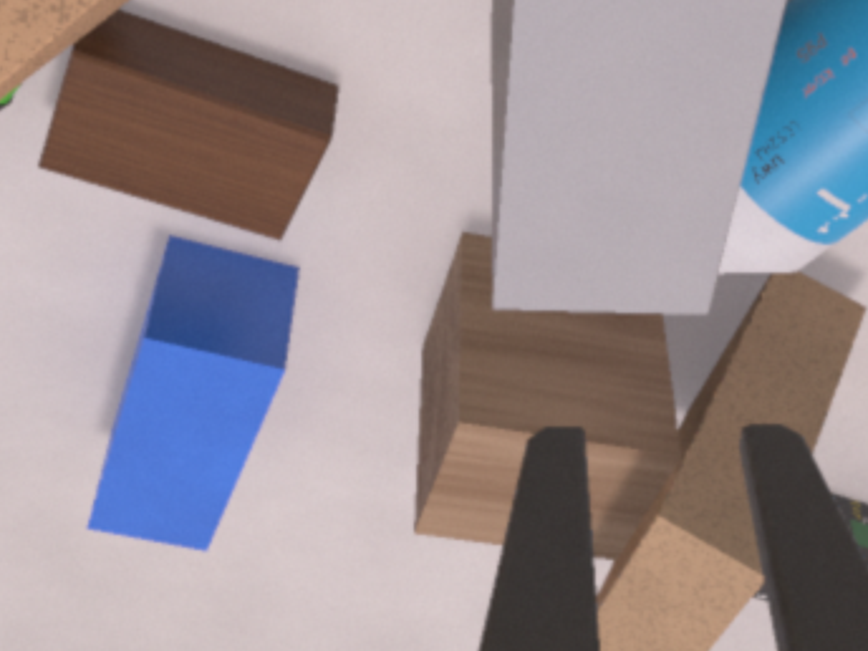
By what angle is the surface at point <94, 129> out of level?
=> 0 deg
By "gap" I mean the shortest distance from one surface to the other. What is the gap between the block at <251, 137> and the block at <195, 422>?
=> 0.034 m
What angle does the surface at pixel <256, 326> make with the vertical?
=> 0 deg
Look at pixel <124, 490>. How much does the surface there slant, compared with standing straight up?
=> 90 deg
